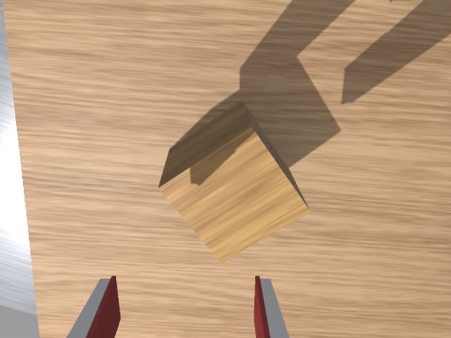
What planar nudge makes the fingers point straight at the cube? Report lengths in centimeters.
1.6 cm right, 1.7 cm up
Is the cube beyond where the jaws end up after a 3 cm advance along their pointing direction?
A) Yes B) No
A) Yes
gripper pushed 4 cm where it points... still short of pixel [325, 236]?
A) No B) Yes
B) Yes
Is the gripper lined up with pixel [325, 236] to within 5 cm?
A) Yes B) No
B) No
